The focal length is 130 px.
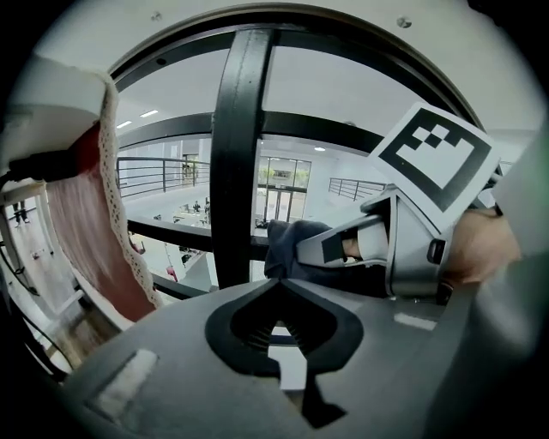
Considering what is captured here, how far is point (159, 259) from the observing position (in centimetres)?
333.6

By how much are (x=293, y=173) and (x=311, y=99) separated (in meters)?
4.482

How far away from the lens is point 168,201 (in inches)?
103.39

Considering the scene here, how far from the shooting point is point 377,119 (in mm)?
2846

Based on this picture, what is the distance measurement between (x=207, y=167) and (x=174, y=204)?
2559 mm

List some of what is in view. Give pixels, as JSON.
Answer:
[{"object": "cloth", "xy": [287, 244]}, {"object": "post", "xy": [236, 155]}]

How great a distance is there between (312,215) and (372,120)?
5.974 metres

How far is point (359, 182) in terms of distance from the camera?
411.8 cm

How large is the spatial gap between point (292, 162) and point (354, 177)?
12.282 feet

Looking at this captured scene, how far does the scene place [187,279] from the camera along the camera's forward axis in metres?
3.465

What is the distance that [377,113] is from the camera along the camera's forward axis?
9.075 ft

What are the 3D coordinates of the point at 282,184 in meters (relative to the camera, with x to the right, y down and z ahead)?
(0.364, -1.960, 7.771)

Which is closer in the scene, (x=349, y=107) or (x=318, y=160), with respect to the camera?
(x=349, y=107)

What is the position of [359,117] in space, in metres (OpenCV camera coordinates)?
(2.861, -3.445, 3.349)

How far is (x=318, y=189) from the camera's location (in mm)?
7617

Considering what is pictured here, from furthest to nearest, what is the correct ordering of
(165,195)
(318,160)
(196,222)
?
(318,160), (196,222), (165,195)

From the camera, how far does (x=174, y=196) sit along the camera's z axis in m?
2.860

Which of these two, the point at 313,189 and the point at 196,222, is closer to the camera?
the point at 196,222
